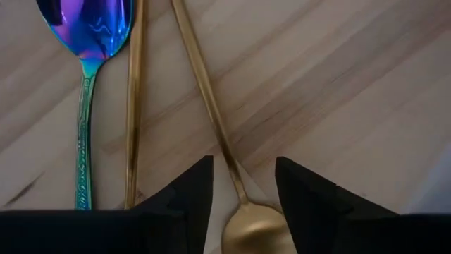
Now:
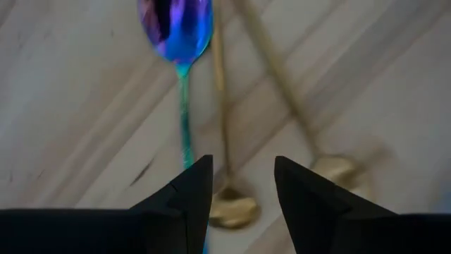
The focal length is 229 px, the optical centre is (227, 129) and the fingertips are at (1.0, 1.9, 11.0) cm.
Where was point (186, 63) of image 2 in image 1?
[96, 60]
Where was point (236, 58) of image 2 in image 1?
[161, 67]
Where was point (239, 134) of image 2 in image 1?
[150, 165]
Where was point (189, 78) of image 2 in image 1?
[98, 78]
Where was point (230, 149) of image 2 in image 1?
[137, 173]
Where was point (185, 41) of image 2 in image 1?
[96, 32]
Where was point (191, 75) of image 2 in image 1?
[101, 76]
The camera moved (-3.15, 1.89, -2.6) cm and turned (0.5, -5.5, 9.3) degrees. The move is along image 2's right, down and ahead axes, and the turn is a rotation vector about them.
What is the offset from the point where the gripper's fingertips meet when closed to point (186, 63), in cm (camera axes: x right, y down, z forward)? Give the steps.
Same point in image 1: (96, 60)
Lens distortion: small
Without the rotation = (96, 60) rotated by (-0.5, 5.5, -9.3) degrees = (115, 85)
Shift in x = 115 - 186 = -71 px
Pixels from centre = 115 - 227 = -112 px
Depth = (focal length * move right - pixels from centre * move ahead) / shift = (229 * (-3.15) - (-112) * (-2.6)) / (-71) = (-721.35 - 291.2) / (-71) = -1012.55 / (-71) = 14.3 cm
Right of the camera = (x - centre x) * depth / focal length = (186 - 227) * 14.3 / 229 = -2.6 cm
Down from the camera = (y - centre y) * depth / focal length = (63 - 129) * 14.3 / 229 = -4.1 cm
From the fingertips = (right, down, depth) - fingertips = (-2.6, -4.1, 14.3) - (1.0, 1.9, 11.0) = (-3.6, -6.0, 3.3) cm
Would closing now pinch that exact spot? no
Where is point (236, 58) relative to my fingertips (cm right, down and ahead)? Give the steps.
Same point in image 1: (161, 67)
Lens distortion: small
Without the rotation = (161, 67) rotated by (-0.5, 5.5, -9.3) degrees = (176, 80)
Shift in x = 176 - 236 = -60 px
Pixels from centre = 176 - 227 = -51 px
Depth = (focal length * move right - pixels from centre * move ahead) / shift = (229 * (-3.15) - (-51) * (-2.6)) / (-60) = (-721.35 - 132.6) / (-60) = -853.95 / (-60) = 14.2 cm
Right of the camera = (x - centre x) * depth / focal length = (236 - 227) * 14.2 / 229 = 0.6 cm
Down from the camera = (y - centre y) * depth / focal length = (58 - 129) * 14.2 / 229 = -4.4 cm
From the fingertips = (right, down, depth) - fingertips = (0.6, -4.4, 14.2) - (1.0, 1.9, 11.0) = (-0.4, -6.3, 3.2) cm
Would closing now pinch that exact spot? no
